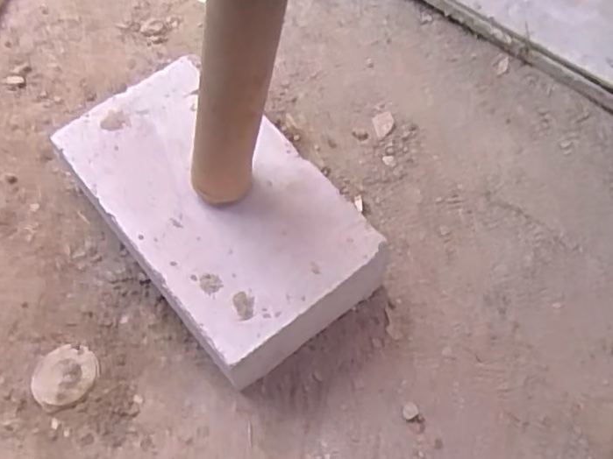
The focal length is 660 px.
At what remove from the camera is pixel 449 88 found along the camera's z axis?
830 millimetres

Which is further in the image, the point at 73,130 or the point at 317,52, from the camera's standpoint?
the point at 317,52

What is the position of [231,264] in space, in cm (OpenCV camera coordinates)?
(-7.3, 3.5, 64.0)

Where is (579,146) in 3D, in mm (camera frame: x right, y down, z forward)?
(329, -100, 790)

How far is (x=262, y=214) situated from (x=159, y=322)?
168mm

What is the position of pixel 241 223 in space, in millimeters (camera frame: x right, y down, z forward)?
(-66, -6, 664)

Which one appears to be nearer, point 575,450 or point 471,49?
point 575,450

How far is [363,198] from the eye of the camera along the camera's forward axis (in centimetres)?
77.8

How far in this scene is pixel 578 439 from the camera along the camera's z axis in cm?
65.5

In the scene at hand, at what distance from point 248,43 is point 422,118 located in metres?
0.38

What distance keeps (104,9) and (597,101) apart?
26.55 inches

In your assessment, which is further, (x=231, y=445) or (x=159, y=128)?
(x=159, y=128)

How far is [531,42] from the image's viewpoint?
0.81m

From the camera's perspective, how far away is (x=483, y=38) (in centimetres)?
83.9

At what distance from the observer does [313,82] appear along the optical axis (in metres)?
0.87

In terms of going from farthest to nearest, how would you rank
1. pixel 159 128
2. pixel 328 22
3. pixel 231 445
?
pixel 328 22 > pixel 159 128 > pixel 231 445

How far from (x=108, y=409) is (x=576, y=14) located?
720 mm

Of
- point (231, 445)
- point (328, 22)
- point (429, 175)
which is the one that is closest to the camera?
point (231, 445)

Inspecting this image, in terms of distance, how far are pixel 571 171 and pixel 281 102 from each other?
1.212 ft

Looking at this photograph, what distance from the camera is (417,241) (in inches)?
29.77

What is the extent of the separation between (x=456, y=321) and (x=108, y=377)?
372 millimetres

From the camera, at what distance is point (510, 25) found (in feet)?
2.68

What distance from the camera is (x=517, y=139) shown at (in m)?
0.80
